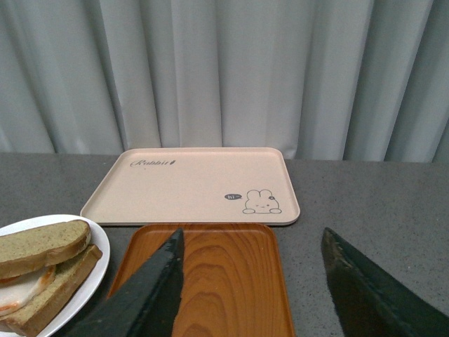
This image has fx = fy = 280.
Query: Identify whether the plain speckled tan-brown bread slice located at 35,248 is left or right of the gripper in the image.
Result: Hmm, left.
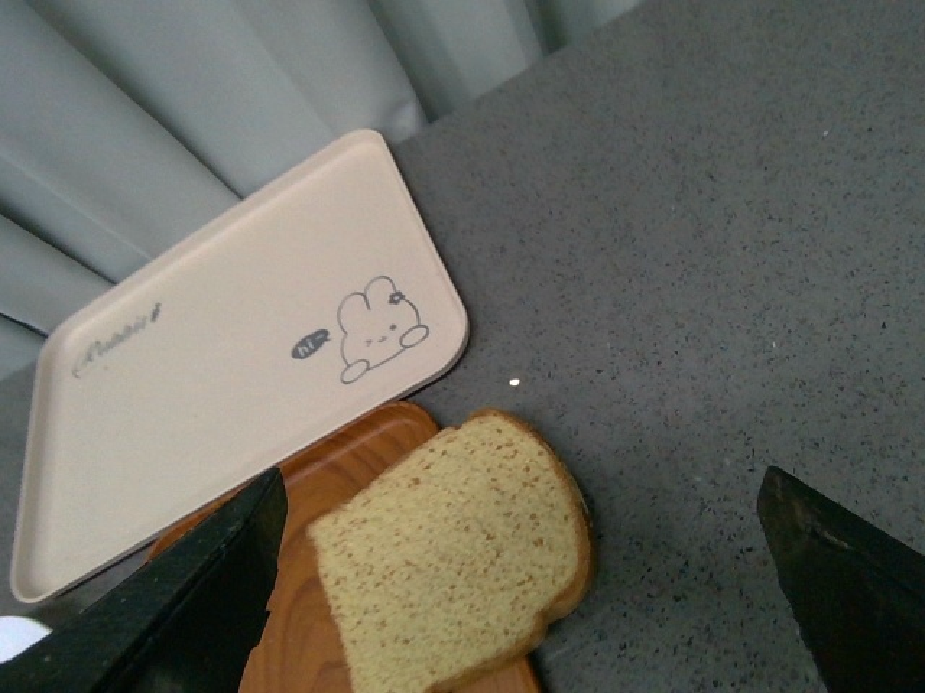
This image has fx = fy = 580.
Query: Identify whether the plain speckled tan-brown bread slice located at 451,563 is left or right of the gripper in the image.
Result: Hmm, left.
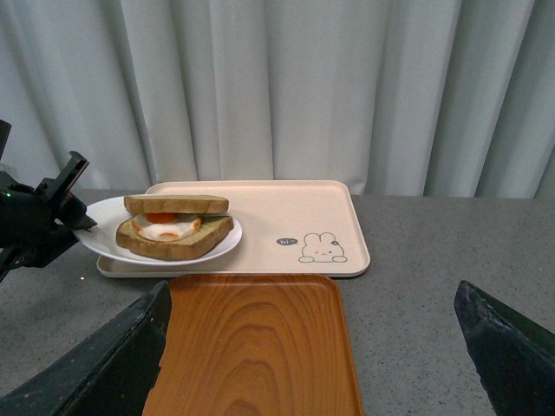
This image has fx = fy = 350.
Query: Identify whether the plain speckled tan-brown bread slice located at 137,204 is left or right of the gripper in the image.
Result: Hmm, left.
